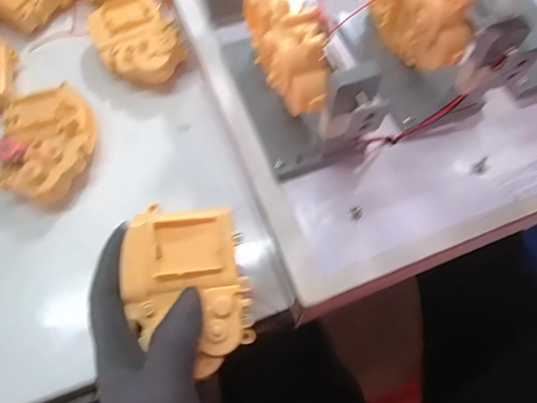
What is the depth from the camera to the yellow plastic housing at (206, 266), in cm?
25.0
